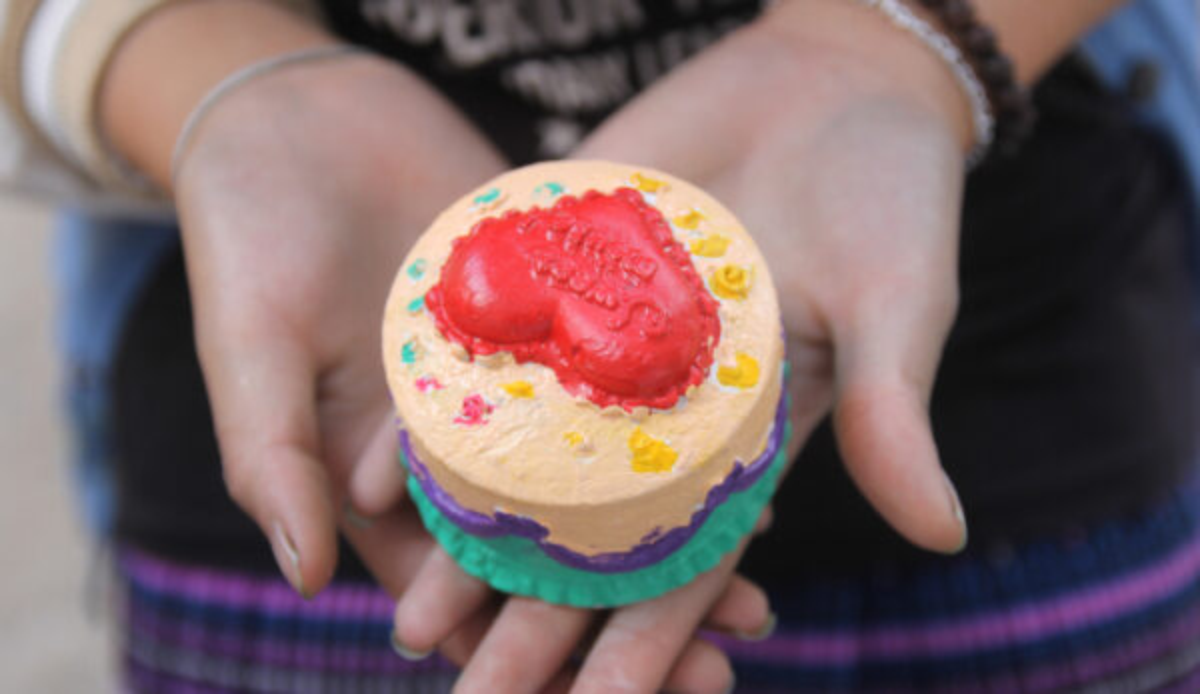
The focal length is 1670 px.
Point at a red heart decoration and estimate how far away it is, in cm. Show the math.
Pixel: (583, 299)
Edge pixels: (447, 261), (719, 337)
Apparent size = √((719 − 447)² + (337 − 261)²) = 282 px
Physical size ≈ 5.2 cm
Depth = focal length × physical size ÷ apparent size = 1670 × 5.2 ÷ 282 = 30.8 cm
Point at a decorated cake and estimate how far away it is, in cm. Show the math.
Pixel: (589, 383)
Edge pixels: (565, 163), (609, 603)
Apparent size = √((609 − 565)² + (603 − 163)²) = 442 px
Physical size ≈ 8.2 cm
Depth = focal length × physical size ÷ apparent size = 1670 × 8.2 ÷ 442 = 31.0 cm
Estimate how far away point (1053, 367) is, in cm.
39.4
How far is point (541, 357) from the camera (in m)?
0.311
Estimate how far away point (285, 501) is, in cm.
31.3
